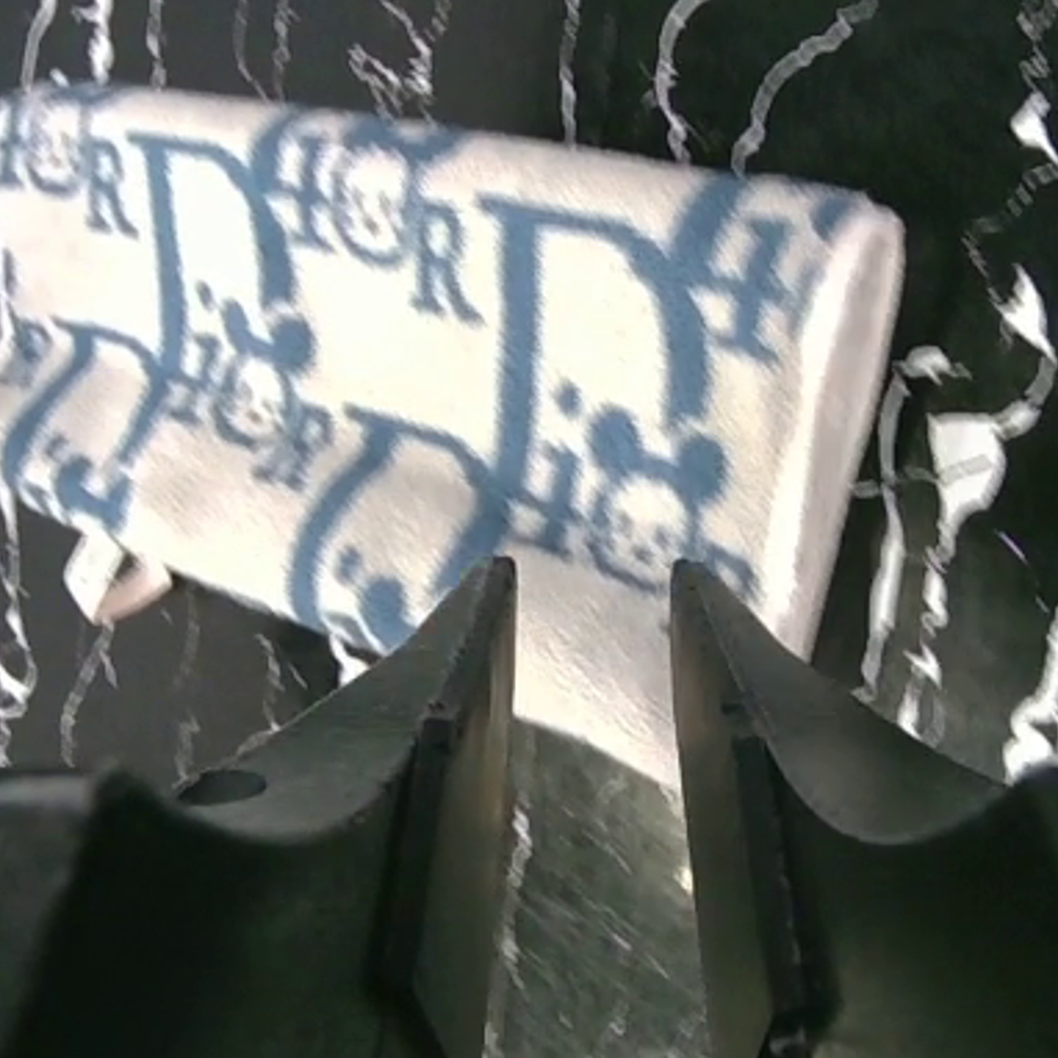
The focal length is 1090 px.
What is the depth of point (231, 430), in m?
0.273
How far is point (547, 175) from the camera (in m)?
0.215
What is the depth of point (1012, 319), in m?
0.202
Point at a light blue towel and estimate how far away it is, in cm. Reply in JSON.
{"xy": [319, 358], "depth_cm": 25.7}
